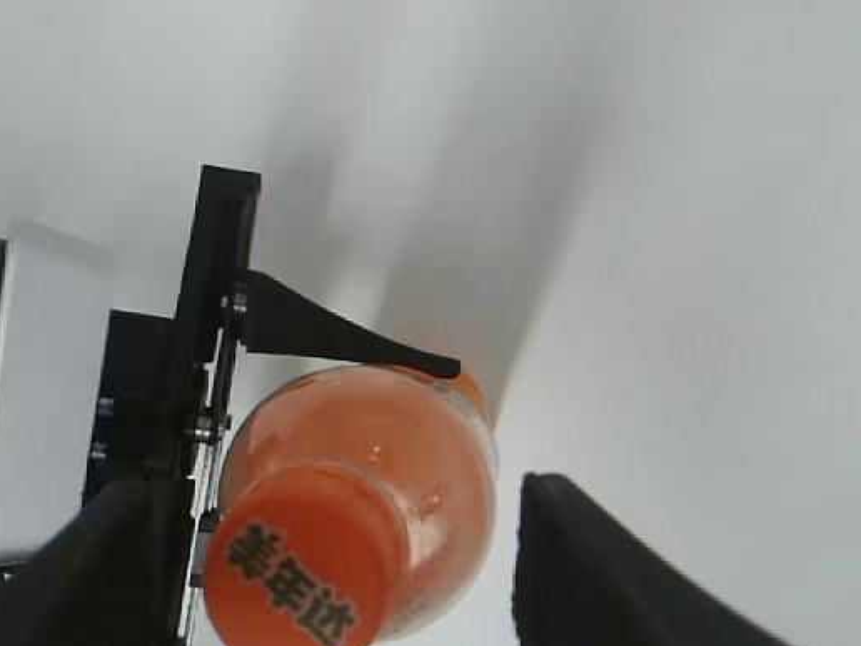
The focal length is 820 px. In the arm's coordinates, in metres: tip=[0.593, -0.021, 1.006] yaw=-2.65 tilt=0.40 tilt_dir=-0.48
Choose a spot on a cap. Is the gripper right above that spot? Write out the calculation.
Cap: pixel (306, 573)
Where the gripper would land: (336, 542)
Offset right in the image ≈ -0.003 m
Offset up in the image ≈ -0.003 m
Image right, in the arm's axes = (cos(yaw), sin(yaw)) = (cos(-2.65), sin(-2.65)) = (-0.882, -0.472)
Image up, in the arm's axes = (-sin(yaw), cos(yaw)) = (0.472, -0.882)
Move = offset right · image right + offset up · image up = -0.003 · (-0.882, -0.472) + (-0.003) · (0.472, -0.882) = (0.001, 0.004) m
Goal = tip + move = (0.593, -0.021) + (0.001, 0.004) = (0.594, -0.017) m
Length of the move = √(0.001² + 0.004²) = 0.004 m
Lined up (within 0.02 m)? 0.004 < 0.02, so yes
